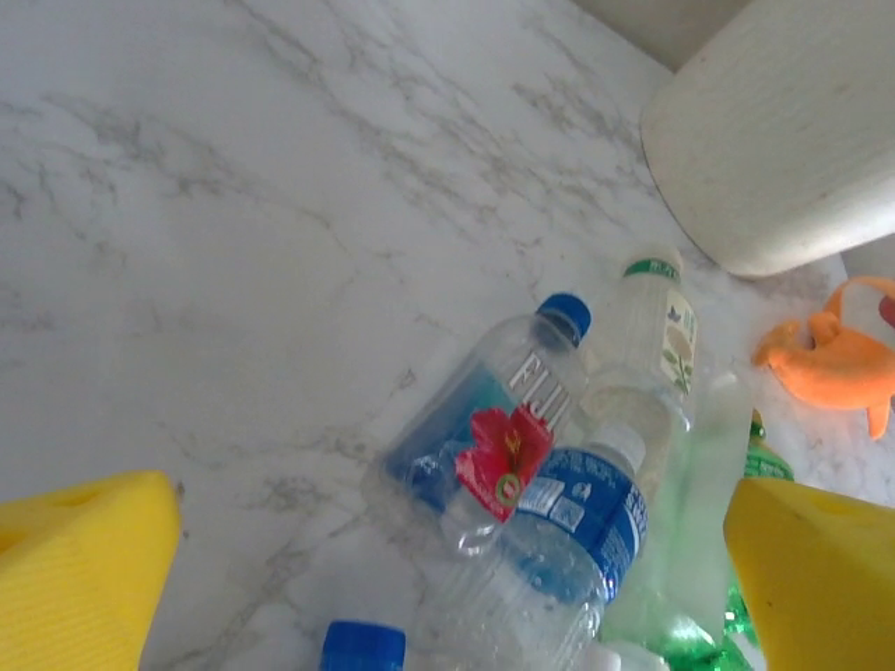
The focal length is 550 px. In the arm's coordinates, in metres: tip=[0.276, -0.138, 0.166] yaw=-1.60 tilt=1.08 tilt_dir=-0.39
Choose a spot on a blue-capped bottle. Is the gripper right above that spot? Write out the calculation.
Blue-capped bottle: at (470, 453)
Going straight down, the gripper lands at: (231, 552)
Offset right in the picture ≈ 0.076 m
Offset up in the picture ≈ 0.039 m
Picture right, in the arm's axes = (cos(yaw), sin(yaw)) = (cos(-1.60), sin(-1.60)) = (-0.029, -1.000)
Picture up, in the arm's axes = (-sin(yaw), cos(yaw)) = (1.000, -0.029)
Move = offset right × picture right + offset up × picture up = 0.076 × (-0.029, -1.000) + 0.039 × (1.000, -0.029) = (0.037, -0.077) m
New position = tip + move = (0.276, -0.138) + (0.037, -0.077) = (0.313, -0.215) m
Distance to move = √(0.037² + (-0.077)²) = 0.085 m
Lined up (within 0.02 m)? 0.085 ≥ 0.02, so no
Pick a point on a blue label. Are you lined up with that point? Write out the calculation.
Blue label: at (579, 492)
Going straight down, the gripper lands at: (231, 552)
Offset right in the picture ≈ 0.133 m
Offset up in the picture ≈ 0.029 m
Picture right, in the arm's axes = (cos(yaw), sin(yaw)) = (cos(-1.60), sin(-1.60)) = (-0.029, -1.000)
Picture up, in the arm's axes = (-sin(yaw), cos(yaw)) = (1.000, -0.029)
Move = offset right × picture right + offset up × picture up = 0.133 × (-0.029, -1.000) + 0.029 × (1.000, -0.029) = (0.025, -0.134) m
New position = tip + move = (0.276, -0.138) + (0.025, -0.134) = (0.301, -0.272) m
Distance to move = √(0.025² + (-0.134)²) = 0.136 m
Lined up (within 0.02 m)? 0.136 ≥ 0.02, so no
